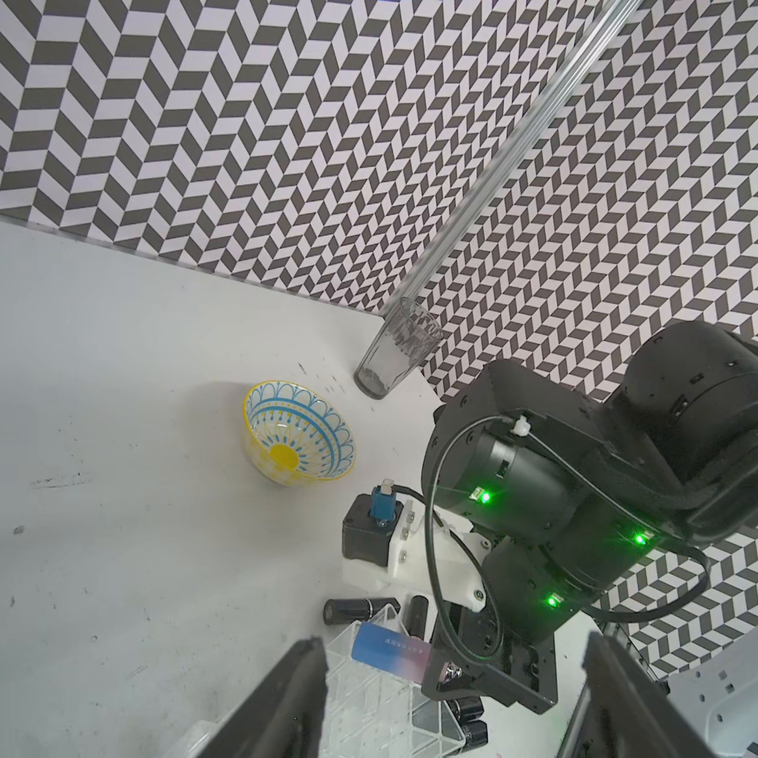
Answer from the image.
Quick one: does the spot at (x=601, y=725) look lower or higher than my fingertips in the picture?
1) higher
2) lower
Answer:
2
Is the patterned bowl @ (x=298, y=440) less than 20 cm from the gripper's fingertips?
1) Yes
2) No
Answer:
2
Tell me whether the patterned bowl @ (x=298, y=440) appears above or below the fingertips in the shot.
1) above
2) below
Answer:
1
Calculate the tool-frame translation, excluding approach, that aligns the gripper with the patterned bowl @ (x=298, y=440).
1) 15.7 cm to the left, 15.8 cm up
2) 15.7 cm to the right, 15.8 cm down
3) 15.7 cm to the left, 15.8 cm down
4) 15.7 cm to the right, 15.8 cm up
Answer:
3
